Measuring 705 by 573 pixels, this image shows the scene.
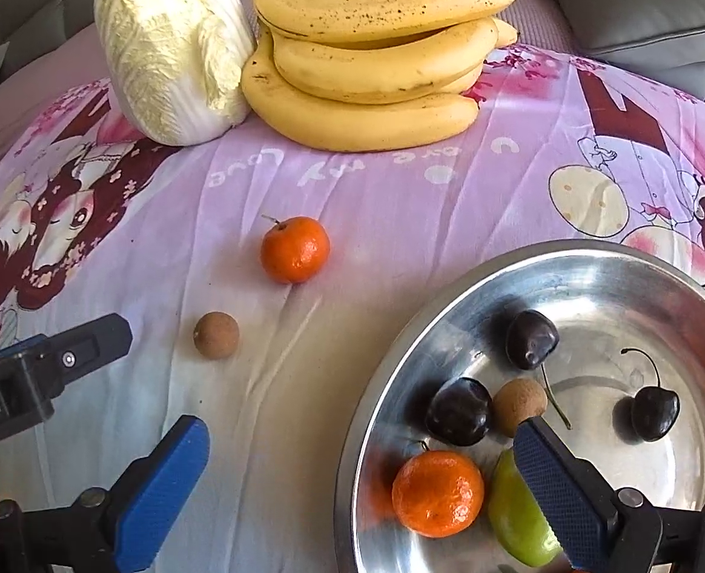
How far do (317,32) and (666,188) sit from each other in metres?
0.270

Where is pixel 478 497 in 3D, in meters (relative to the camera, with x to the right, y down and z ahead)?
(0.048, 0.080, 0.120)

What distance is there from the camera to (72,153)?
1.003 feet

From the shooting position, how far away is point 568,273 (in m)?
0.159

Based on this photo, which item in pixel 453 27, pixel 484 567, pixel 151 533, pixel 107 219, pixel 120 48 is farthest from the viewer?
pixel 107 219

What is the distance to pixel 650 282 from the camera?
0.147 metres

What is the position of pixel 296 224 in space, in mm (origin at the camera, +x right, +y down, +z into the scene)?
(-29, -32, 188)

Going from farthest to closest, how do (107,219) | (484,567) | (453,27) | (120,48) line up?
1. (107,219)
2. (453,27)
3. (120,48)
4. (484,567)

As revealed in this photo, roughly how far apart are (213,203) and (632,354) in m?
0.269

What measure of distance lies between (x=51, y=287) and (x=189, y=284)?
152 mm

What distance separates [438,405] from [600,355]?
9.4 cm

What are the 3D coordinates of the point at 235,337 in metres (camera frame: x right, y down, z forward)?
(-0.060, 0.026, 0.183)

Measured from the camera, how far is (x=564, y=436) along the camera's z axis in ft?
0.478

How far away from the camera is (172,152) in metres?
0.275

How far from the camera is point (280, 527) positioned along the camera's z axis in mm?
140

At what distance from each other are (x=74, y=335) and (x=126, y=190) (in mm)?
199

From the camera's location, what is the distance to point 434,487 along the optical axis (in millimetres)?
121

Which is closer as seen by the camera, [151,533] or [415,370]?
[151,533]

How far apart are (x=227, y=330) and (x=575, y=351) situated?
0.177 meters

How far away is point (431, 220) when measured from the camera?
0.205 m

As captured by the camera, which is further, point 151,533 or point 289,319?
point 289,319

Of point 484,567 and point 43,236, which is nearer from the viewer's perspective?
point 484,567

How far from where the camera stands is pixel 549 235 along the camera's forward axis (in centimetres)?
18.7
